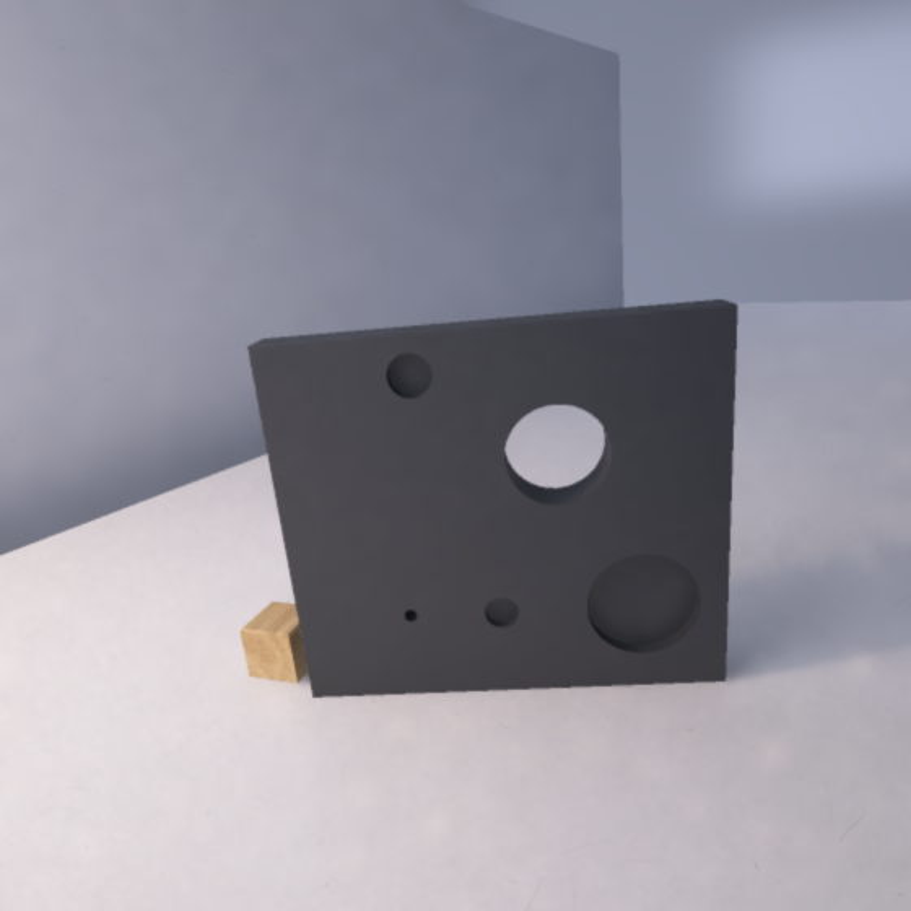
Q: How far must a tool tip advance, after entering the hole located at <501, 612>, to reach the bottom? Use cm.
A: Approximately 0.4 cm
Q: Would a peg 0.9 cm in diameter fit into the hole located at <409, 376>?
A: Yes
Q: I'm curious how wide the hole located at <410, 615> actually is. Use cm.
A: Approximately 0.6 cm
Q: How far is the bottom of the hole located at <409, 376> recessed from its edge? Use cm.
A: Approximately 0.6 cm
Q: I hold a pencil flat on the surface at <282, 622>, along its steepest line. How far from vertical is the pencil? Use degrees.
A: Approximately 90 degrees
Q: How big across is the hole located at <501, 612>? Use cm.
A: Approximately 1.5 cm
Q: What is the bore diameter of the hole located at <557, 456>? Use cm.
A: Approximately 4.3 cm
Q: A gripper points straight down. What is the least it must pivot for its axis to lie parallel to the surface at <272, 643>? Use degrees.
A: Approximately 1 degree
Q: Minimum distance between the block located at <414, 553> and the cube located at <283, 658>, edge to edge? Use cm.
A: Approximately 0.7 cm
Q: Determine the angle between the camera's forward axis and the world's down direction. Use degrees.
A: Approximately 72 degrees
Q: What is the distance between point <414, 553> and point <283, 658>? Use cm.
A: Approximately 9.2 cm
